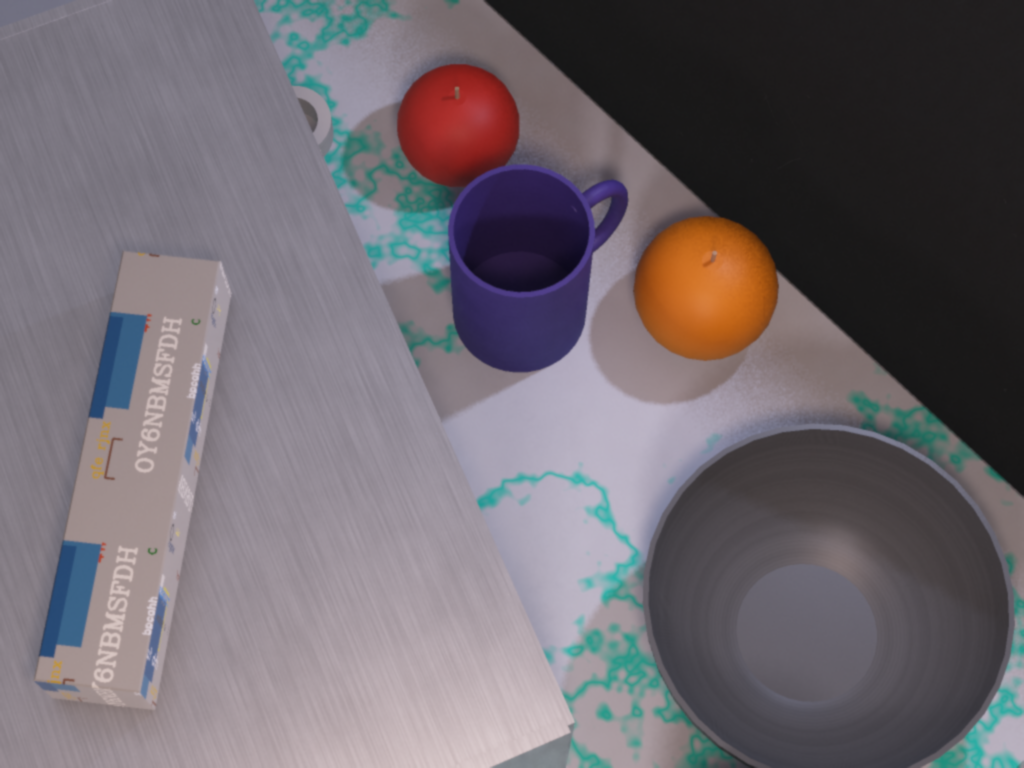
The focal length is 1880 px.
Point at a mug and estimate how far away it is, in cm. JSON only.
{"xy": [525, 253], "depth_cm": 113.7}
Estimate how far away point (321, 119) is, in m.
1.152
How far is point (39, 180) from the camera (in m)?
0.895
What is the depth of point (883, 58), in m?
1.126
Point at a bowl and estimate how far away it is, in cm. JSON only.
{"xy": [828, 602], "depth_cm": 106.0}
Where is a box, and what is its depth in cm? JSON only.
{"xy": [135, 483], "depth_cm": 80.2}
